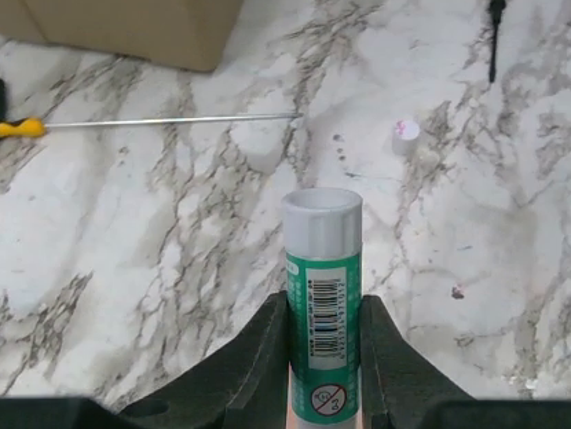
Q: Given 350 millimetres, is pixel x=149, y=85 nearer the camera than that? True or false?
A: False
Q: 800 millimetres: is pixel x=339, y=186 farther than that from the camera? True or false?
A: False
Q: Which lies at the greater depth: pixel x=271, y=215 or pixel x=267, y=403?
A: Pixel x=271, y=215
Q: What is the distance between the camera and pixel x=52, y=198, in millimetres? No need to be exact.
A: 425 millimetres
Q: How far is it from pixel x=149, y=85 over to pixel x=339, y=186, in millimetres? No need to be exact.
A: 185 millimetres
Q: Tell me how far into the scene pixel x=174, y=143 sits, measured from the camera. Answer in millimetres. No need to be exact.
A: 441 millimetres
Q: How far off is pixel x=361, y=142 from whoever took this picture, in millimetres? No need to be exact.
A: 431 millimetres
